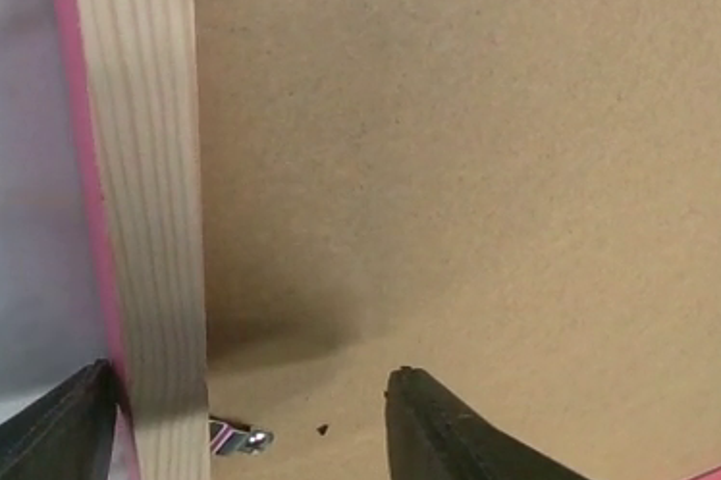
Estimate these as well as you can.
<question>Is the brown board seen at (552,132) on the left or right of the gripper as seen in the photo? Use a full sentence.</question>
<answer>Relative to the gripper, the brown board seen at (552,132) is on the right.</answer>
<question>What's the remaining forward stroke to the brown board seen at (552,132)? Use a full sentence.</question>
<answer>The gripper's remaining advance to be level with the brown board seen at (552,132) is 0.041 m.</answer>
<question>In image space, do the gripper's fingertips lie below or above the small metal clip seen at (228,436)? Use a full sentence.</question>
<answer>In the picture, the gripper's fingertips are above the small metal clip seen at (228,436).</answer>
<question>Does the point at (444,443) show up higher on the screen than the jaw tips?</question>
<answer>No.</answer>
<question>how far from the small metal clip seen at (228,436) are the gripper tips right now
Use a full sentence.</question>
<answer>The small metal clip seen at (228,436) sits 0.025 m from the gripper's fingertips.</answer>
